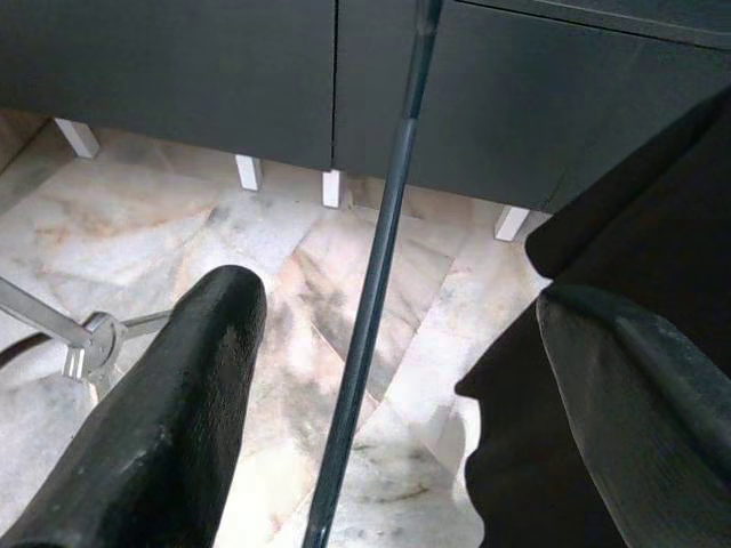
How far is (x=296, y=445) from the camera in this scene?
0.763m

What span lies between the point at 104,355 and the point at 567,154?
25.81 inches

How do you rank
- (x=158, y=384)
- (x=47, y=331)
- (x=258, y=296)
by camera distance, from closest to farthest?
(x=158, y=384)
(x=258, y=296)
(x=47, y=331)

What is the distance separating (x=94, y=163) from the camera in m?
1.041

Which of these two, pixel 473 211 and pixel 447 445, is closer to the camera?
pixel 447 445

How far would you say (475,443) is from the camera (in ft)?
2.573

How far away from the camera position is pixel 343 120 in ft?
2.342

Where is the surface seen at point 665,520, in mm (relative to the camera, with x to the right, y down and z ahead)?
(40, 34, 65)

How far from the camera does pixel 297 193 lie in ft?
3.391

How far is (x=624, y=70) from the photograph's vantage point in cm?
56.2

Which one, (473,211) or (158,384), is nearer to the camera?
(158,384)

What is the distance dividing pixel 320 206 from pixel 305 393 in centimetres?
41.1

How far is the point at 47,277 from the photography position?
2.927 feet

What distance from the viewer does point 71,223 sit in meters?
0.959

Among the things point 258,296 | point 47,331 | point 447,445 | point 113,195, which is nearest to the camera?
point 258,296

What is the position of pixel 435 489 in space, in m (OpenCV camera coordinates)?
(0.101, 0.342, 0.744)

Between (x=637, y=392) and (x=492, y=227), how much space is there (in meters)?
0.985

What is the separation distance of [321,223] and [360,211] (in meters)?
0.089

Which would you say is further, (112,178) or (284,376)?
(112,178)

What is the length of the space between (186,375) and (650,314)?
0.072 m

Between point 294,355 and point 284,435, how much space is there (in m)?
0.139

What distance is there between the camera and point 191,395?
0.202ft

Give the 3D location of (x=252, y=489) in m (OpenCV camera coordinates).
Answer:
(-0.185, 0.334, 0.725)
